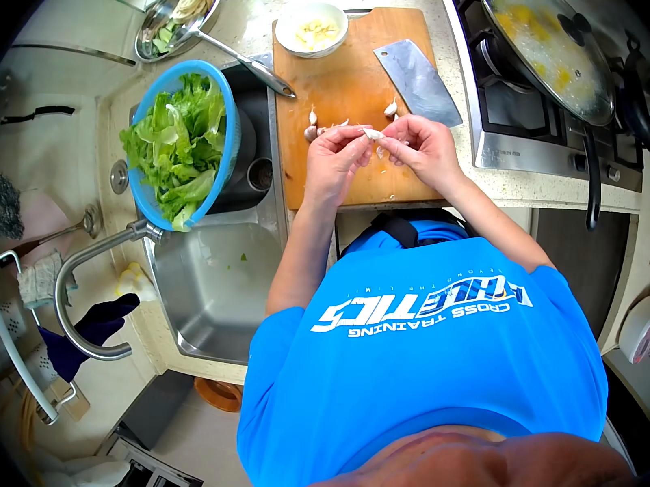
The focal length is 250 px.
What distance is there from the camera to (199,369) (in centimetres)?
59.6

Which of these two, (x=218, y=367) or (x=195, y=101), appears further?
(x=218, y=367)

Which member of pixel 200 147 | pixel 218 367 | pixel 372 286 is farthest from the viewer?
pixel 218 367

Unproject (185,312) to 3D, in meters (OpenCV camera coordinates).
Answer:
(-0.400, 0.193, 0.616)

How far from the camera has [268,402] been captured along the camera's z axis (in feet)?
0.630

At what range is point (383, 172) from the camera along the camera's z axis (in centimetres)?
37.7

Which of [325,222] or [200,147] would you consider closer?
[325,222]

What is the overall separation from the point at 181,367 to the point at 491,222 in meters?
0.834

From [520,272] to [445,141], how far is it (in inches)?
6.85

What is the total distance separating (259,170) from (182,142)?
24.9 centimetres

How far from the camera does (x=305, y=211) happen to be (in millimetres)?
316

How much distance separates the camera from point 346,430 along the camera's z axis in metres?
0.146

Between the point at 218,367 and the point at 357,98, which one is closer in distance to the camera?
the point at 357,98

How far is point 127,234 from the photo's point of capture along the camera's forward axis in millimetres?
388

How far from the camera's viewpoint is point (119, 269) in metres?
0.498

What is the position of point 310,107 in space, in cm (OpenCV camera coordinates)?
(-2.5, -22.0, 36.2)

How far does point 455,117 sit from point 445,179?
0.516 feet

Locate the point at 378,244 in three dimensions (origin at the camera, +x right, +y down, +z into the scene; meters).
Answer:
(0.078, 0.001, 0.363)

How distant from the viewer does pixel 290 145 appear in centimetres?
38.5

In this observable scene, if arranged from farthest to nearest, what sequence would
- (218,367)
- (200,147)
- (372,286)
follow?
1. (218,367)
2. (200,147)
3. (372,286)

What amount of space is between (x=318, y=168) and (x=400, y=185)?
0.155m

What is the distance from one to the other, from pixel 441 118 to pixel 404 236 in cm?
20.6

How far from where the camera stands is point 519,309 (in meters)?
0.170
